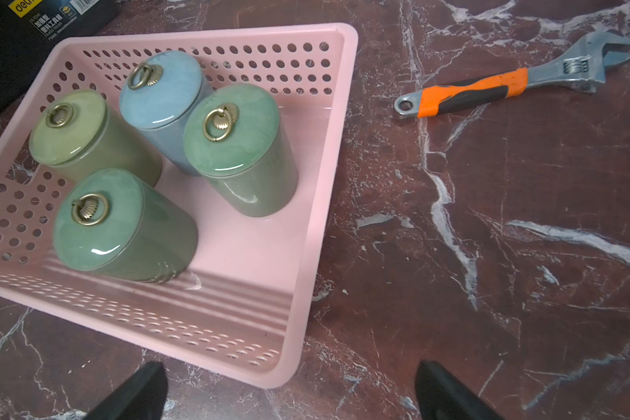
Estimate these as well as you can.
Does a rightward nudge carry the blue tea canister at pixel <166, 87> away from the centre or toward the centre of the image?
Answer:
toward the centre
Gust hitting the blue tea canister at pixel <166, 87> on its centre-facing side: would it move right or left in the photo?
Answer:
left
